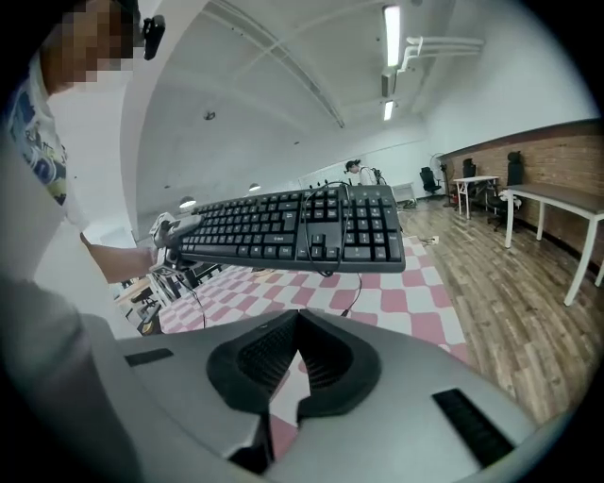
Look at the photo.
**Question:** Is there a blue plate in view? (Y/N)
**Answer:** N

